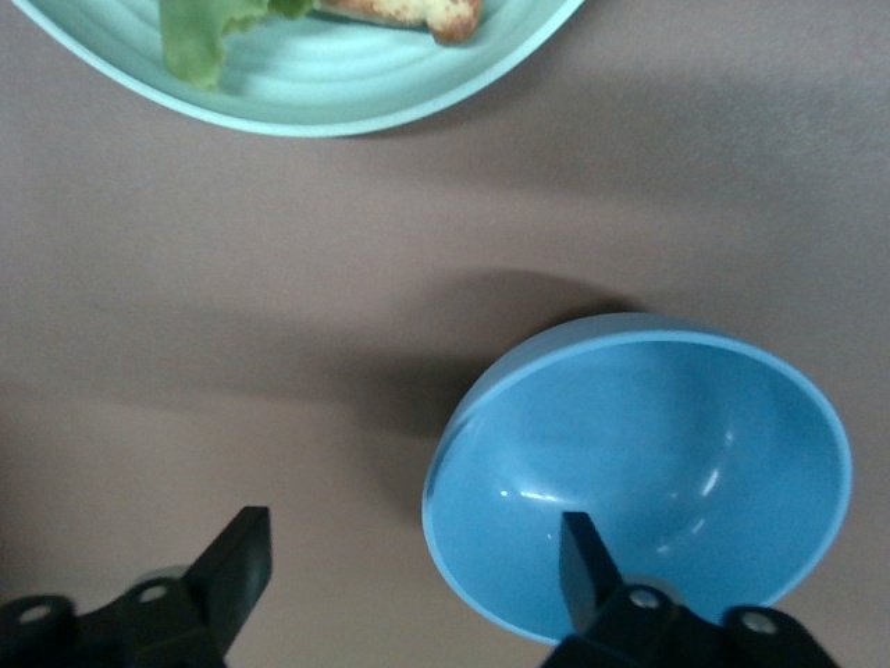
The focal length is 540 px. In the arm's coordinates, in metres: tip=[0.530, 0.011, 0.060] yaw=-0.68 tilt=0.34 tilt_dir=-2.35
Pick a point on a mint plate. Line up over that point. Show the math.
Mint plate: at (348, 85)
Going straight down, the gripper lands at: (419, 512)
Error right in the image ≈ -0.019 m
Error up in the image ≈ 0.127 m
Image right, in the arm's axes = (cos(yaw), sin(yaw)) = (cos(-0.68), sin(-0.68)) = (0.778, -0.629)
Image up, in the arm's axes = (-sin(yaw), cos(yaw)) = (0.629, 0.778)
Move = error right × image right + error up × image up = -0.019 × (0.778, -0.629) + 0.127 × (0.629, 0.778) = (0.065, 0.111) m
Target = tip + move = (0.530, 0.011) + (0.065, 0.111) = (0.595, 0.122) m
Distance to move = √(0.065² + 0.111²) = 0.129 m
Lined up to begin with (within 0.02 m)? 0.129 ≥ 0.02, so no
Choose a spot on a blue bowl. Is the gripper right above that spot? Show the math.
Blue bowl: at (638, 473)
Going straight down, the gripper lands at: (419, 512)
Error right in the image ≈ 0.089 m
Error up in the image ≈ -0.024 m, after correcting for the viewing angle (in raw pixels, the point is above the landing spot)
Image right, in the arm's axes = (cos(yaw), sin(yaw)) = (cos(-0.68), sin(-0.68)) = (0.778, -0.629)
Image up, in the arm's axes = (-sin(yaw), cos(yaw)) = (0.629, 0.778)
Move = error right × image right + error up × image up = 0.089 × (0.778, -0.629) + (-0.024) × (0.629, 0.778) = (0.054, -0.075) m
Target = tip + move = (0.530, 0.011) + (0.054, -0.075) = (0.584, -0.064) m
Distance to move = √(0.054² + (-0.075)²) = 0.092 m
Lined up (within 0.02 m)? 0.092 ≥ 0.02, so no
